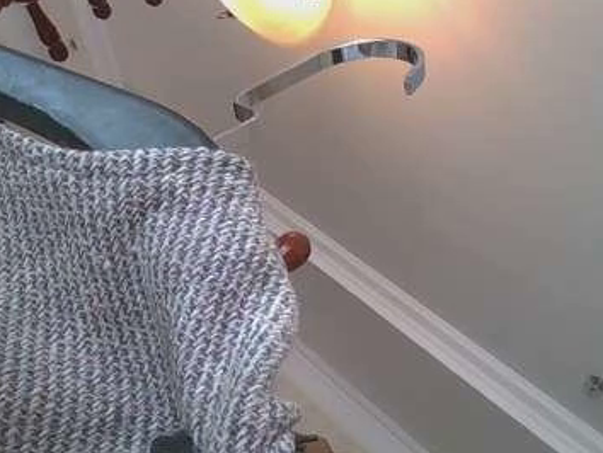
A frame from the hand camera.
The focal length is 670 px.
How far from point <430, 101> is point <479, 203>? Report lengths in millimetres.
408 millimetres
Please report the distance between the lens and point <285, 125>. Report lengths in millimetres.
3151 millimetres
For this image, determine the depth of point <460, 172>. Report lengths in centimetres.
246.3 centimetres
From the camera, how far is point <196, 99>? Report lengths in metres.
3.660 metres
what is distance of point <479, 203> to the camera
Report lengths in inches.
97.9 inches
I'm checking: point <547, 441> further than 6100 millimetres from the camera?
No
